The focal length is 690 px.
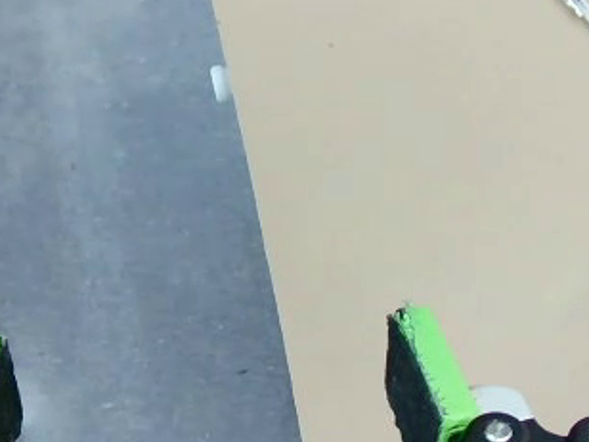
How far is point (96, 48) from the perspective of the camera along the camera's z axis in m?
1.446

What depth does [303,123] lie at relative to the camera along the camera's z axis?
47.8 cm

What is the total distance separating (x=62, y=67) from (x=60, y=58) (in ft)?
0.085

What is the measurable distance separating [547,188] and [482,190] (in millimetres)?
49

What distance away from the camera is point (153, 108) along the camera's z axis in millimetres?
1416

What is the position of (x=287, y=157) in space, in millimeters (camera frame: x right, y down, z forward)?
(-4, -43, 474)

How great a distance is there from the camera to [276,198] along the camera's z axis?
46.9 cm

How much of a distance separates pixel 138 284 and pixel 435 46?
3.224 ft

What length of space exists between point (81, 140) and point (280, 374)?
0.634 m

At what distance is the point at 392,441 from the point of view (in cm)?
44.0

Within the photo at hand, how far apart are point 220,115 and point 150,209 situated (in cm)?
24.2

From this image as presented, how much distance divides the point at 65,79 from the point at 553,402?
1.275m

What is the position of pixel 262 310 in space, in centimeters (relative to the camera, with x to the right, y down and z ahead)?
(-5.8, 17.3, 133.1)

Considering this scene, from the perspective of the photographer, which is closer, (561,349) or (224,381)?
(561,349)

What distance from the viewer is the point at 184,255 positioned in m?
1.355

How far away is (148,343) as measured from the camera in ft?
4.341

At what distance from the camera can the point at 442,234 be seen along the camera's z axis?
0.464 meters

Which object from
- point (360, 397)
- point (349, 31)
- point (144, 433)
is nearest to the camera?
point (360, 397)

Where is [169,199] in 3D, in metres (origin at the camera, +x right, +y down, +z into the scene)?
(-0.250, -0.041, 1.377)

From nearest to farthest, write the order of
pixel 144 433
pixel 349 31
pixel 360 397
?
pixel 360 397
pixel 349 31
pixel 144 433

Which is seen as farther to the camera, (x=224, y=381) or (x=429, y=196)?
(x=224, y=381)

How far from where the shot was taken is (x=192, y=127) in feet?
4.618

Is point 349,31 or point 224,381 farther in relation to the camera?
point 224,381
